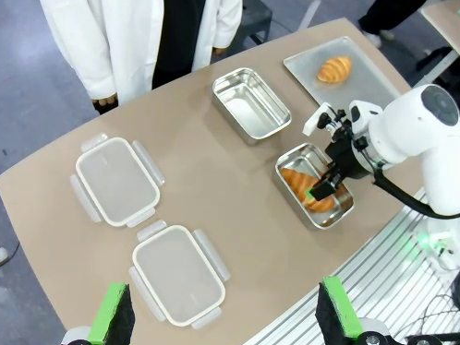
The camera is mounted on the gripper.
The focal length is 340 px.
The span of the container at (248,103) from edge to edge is 18 cm.
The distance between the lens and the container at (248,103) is 82 cm.
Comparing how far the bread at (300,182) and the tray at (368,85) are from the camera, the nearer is the bread.
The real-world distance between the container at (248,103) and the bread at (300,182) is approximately 24 cm.
